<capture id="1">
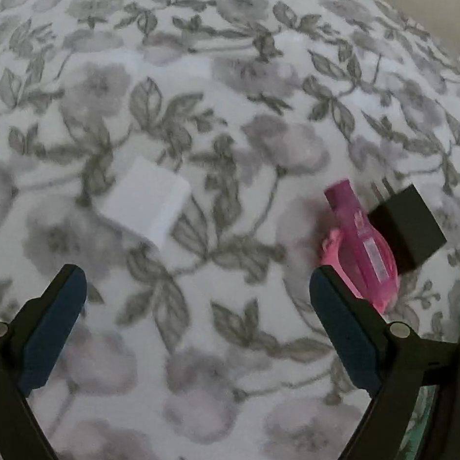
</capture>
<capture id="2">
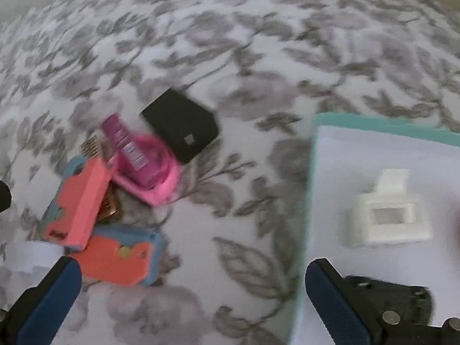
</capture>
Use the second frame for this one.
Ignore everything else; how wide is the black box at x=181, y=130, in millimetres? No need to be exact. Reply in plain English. The width across the black box at x=181, y=130 works out to 40 millimeters.
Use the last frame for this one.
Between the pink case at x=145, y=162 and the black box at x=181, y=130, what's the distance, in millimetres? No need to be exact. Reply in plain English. Going straight from the pink case at x=145, y=162 to the black box at x=181, y=130 covers 35 millimeters.
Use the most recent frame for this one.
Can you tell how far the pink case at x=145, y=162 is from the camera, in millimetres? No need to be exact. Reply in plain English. The camera sees the pink case at x=145, y=162 at a depth of 196 millimeters.
